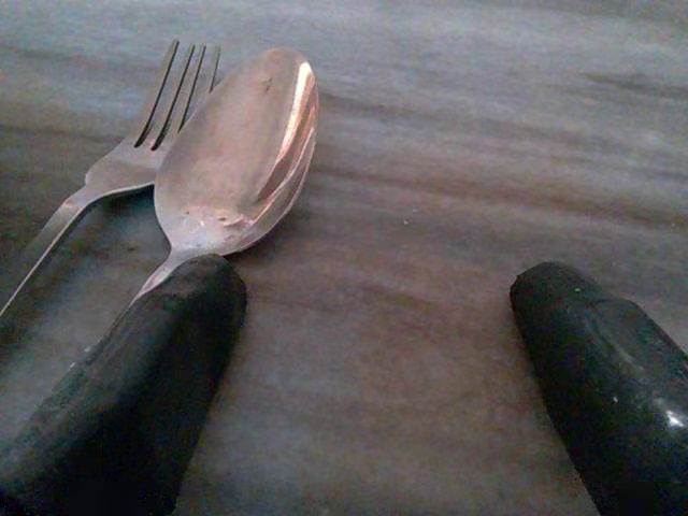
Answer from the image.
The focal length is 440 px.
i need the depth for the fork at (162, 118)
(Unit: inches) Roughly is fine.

5

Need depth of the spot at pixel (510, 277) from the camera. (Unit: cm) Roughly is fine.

10

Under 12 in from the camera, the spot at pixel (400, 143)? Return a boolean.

True

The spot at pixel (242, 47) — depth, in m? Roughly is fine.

0.16

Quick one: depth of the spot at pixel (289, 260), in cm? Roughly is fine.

11

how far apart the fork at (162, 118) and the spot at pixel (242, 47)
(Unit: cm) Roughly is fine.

5

